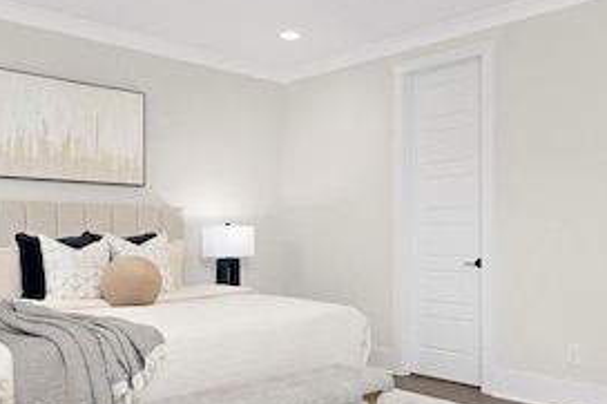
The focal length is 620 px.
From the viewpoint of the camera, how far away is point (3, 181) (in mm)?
4202

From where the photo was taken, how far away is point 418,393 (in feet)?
13.8

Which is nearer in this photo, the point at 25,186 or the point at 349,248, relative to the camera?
the point at 25,186

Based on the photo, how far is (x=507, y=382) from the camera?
163 inches

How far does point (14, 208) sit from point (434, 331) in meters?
3.15

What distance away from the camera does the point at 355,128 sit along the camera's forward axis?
5.31m

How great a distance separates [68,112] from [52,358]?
2.61m

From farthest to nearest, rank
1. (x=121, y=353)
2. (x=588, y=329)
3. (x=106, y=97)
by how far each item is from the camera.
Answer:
1. (x=106, y=97)
2. (x=588, y=329)
3. (x=121, y=353)

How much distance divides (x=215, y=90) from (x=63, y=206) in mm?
1746

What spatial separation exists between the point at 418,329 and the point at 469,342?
48 centimetres

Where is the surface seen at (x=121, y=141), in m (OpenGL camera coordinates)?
(-1.37, 0.44, -4.72)

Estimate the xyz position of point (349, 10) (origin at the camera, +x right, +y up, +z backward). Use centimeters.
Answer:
(32, 131, -437)

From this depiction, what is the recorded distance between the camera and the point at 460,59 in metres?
4.61

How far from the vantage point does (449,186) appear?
4.70 metres

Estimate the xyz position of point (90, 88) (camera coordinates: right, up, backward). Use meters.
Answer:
(-1.55, 0.81, -4.57)

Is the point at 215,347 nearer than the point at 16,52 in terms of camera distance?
Yes

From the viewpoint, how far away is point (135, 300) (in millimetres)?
3440

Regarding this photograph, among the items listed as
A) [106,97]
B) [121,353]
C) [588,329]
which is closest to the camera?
[121,353]

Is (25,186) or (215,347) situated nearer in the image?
(215,347)

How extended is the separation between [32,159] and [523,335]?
11.7ft

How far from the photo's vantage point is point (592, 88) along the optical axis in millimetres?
3875

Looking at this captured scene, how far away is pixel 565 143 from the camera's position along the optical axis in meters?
3.98

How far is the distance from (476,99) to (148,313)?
2.86m
